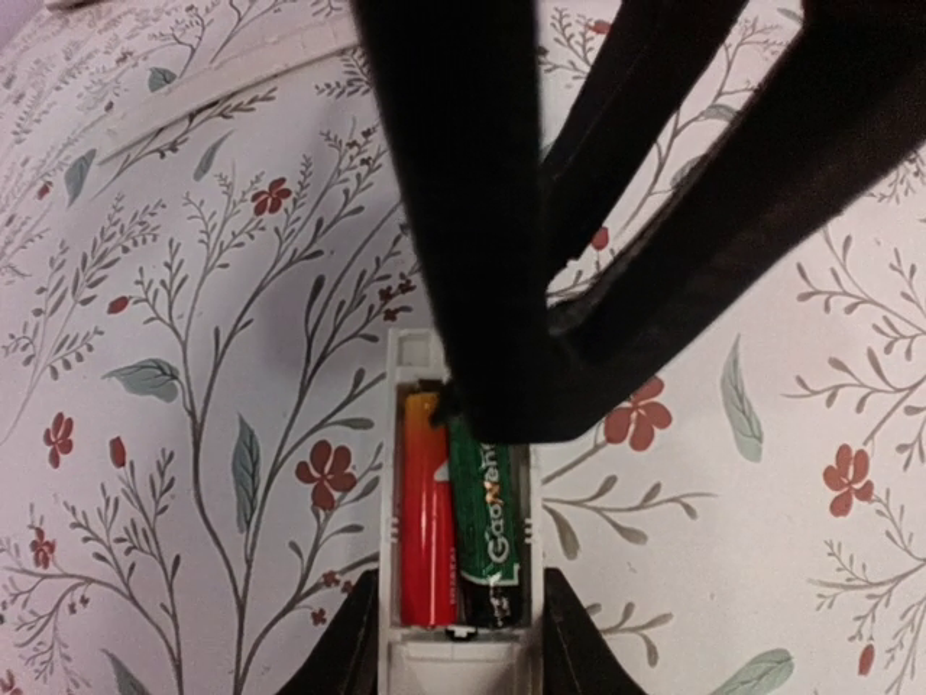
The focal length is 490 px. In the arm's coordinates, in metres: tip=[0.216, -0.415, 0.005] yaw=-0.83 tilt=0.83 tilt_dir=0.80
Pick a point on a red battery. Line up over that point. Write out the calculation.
Red battery: pixel (428, 549)
Spot straight below the gripper: (462, 588)
Gap right in the image ~ -0.003 m
Gap up in the image ~ 0.010 m
Image right, in the arm's axes = (cos(yaw), sin(yaw)) = (cos(-0.83), sin(-0.83)) = (0.675, -0.738)
Image up, in the arm's axes = (-sin(yaw), cos(yaw)) = (0.738, 0.675)
Move = gap right * image right + gap up * image up = -0.003 * (0.675, -0.738) + 0.010 * (0.738, 0.675) = (0.005, 0.009) m
New position = tip + move = (0.216, -0.415) + (0.005, 0.009) = (0.221, -0.406) m
Distance to move = sqrt(0.005**2 + 0.009**2) = 0.010 m
Already lined up (within 0.02 m)? 0.010 < 0.02, so yes
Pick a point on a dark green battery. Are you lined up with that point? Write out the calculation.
Dark green battery: pixel (486, 514)
Spot straight below the gripper: (462, 588)
Gap right in the image ~ 0.006 m
Gap up in the image ~ 0.016 m
Image right, in the arm's axes = (cos(yaw), sin(yaw)) = (cos(-0.83), sin(-0.83)) = (0.675, -0.738)
Image up, in the arm's axes = (-sin(yaw), cos(yaw)) = (0.738, 0.675)
Move = gap right * image right + gap up * image up = 0.006 * (0.675, -0.738) + 0.016 * (0.738, 0.675) = (0.016, 0.006) m
New position = tip + move = (0.216, -0.415) + (0.016, 0.006) = (0.232, -0.409) m
Distance to move = sqrt(0.016**2 + 0.006**2) = 0.017 m
Lined up (within 0.02 m)? 0.017 < 0.02, so yes
